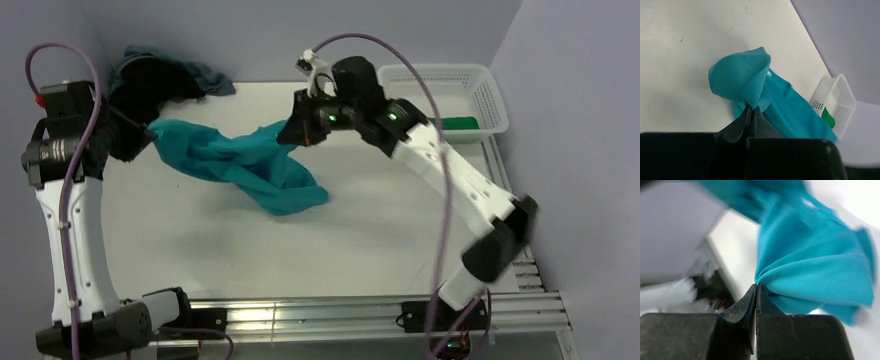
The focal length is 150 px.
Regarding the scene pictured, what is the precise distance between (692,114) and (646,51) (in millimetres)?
196

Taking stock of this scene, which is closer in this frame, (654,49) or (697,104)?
(654,49)

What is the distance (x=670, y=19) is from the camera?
0.36 m

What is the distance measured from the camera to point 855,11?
474 mm

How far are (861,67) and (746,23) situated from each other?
0.56 m

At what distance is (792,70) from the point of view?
654 mm

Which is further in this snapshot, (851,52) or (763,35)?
(851,52)

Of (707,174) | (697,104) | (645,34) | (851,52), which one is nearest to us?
(707,174)

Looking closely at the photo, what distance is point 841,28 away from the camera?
1.824 feet

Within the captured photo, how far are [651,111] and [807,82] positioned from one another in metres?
0.64

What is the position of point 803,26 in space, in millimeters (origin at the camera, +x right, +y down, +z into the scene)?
(190, -279, 645)

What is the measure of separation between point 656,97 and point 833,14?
0.62m

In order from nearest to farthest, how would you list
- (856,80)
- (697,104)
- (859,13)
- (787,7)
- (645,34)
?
(645,34) < (697,104) < (859,13) < (787,7) < (856,80)

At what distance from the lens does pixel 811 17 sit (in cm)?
58.7

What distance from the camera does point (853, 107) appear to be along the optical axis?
2.970 feet

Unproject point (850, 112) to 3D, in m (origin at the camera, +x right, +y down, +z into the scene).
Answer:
(0.555, 0.140, 0.905)

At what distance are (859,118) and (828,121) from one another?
0.23 m

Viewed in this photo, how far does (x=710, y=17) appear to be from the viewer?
1.352ft

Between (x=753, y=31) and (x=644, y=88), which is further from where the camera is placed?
(x=753, y=31)

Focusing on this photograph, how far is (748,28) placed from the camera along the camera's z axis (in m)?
0.49

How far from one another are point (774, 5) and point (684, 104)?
450mm

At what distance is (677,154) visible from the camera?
0.03m

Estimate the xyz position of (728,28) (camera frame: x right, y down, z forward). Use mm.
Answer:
(-94, -186, 449)
